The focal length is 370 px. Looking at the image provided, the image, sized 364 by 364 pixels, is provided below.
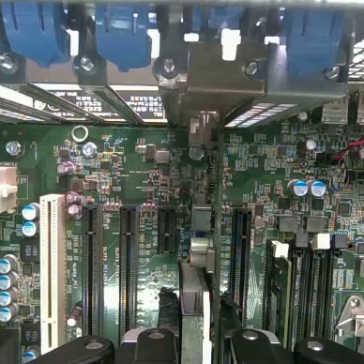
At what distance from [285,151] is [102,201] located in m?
0.104

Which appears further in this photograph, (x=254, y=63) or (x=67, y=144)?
(x=67, y=144)

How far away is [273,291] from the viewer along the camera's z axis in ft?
0.662

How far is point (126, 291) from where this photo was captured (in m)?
0.205

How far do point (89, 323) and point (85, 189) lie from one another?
76 millimetres

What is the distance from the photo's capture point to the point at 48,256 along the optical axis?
0.193 metres

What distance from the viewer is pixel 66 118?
188mm

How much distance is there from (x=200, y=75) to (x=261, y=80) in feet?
0.051

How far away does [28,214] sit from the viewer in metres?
0.196

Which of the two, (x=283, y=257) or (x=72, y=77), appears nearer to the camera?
(x=72, y=77)

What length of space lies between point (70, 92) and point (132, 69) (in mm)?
28

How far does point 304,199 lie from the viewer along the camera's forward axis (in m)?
0.205

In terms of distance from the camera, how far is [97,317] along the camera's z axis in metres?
0.205

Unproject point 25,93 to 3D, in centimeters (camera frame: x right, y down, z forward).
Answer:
(-4.6, -2.6, 10.8)

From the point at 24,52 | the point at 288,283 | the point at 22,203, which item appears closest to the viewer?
the point at 24,52

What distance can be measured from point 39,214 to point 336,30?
17.1 centimetres

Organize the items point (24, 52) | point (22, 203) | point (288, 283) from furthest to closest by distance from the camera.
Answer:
point (22, 203), point (288, 283), point (24, 52)

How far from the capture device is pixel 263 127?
0.662 feet

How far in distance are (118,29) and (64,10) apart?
0.014 m

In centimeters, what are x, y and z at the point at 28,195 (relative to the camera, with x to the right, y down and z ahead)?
(-8.4, 0.8, 20.1)

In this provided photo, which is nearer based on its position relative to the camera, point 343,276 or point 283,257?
point 283,257

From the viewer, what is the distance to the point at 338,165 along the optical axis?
0.203 m

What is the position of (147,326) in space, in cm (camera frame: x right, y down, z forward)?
(-1.9, 8.2, 20.7)
